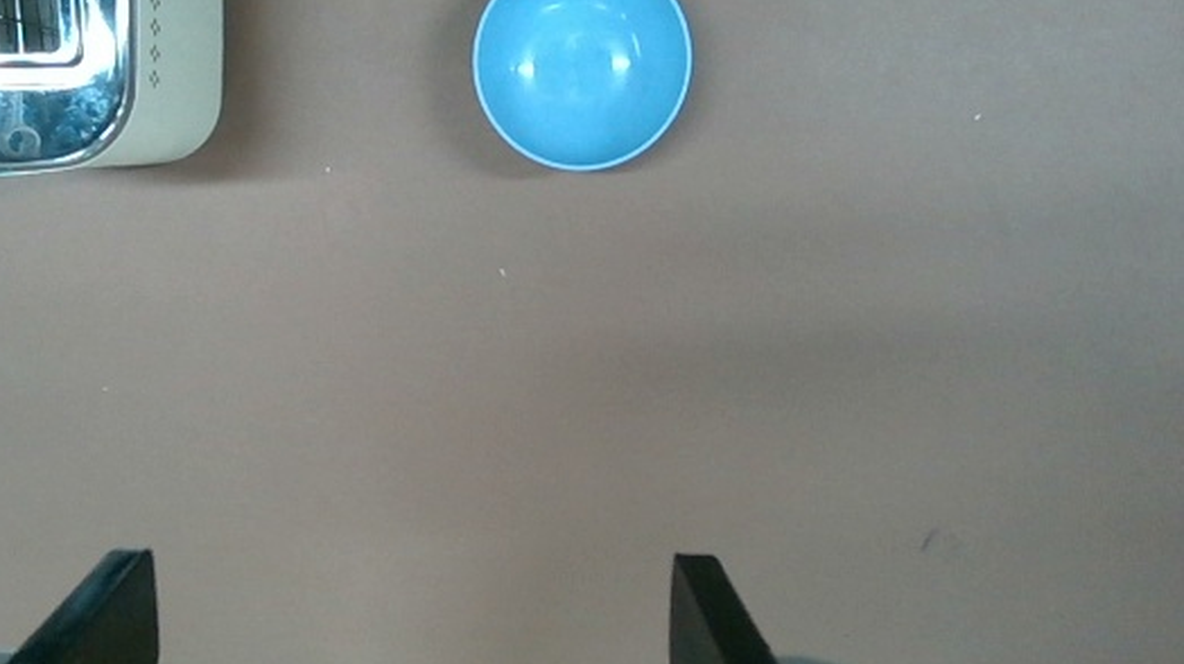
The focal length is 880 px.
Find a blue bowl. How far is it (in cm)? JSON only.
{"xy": [584, 41], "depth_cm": 57.1}
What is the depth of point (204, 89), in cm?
54.1
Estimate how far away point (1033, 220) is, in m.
0.600
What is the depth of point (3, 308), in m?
0.619
